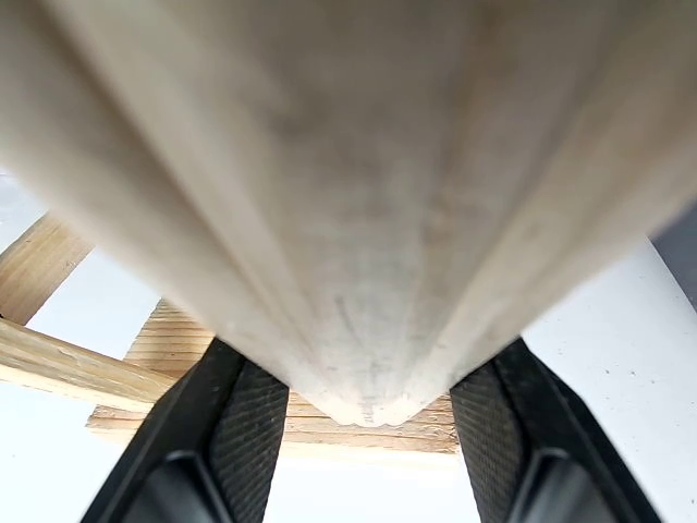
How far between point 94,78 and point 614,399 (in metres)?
0.284

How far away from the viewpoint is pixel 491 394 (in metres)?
0.063

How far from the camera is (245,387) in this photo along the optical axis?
0.208 feet

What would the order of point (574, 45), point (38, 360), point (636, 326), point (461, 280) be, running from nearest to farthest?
1. point (574, 45)
2. point (461, 280)
3. point (38, 360)
4. point (636, 326)

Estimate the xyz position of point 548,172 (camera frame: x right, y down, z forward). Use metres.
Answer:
(0.022, -0.013, 0.038)

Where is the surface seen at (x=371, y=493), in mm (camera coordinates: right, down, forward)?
(8, 118, 185)

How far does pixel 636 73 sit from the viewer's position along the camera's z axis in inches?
1.24

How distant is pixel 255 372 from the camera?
0.068 m

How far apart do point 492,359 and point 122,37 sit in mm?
72

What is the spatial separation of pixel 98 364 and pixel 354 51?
0.153 meters

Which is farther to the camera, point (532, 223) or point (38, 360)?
point (38, 360)

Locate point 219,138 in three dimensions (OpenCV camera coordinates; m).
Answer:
(-0.015, -0.015, 0.035)

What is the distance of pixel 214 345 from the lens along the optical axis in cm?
6.9

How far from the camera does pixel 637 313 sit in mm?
256

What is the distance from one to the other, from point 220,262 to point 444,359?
0.152 feet

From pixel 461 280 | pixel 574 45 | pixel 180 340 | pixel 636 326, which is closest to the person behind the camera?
pixel 574 45

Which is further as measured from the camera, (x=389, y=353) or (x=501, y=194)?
(x=389, y=353)

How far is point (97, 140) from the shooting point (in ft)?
0.117

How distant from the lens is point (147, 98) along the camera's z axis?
33 mm

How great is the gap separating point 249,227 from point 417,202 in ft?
0.071

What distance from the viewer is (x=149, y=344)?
0.184 meters

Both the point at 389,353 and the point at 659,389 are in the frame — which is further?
the point at 659,389
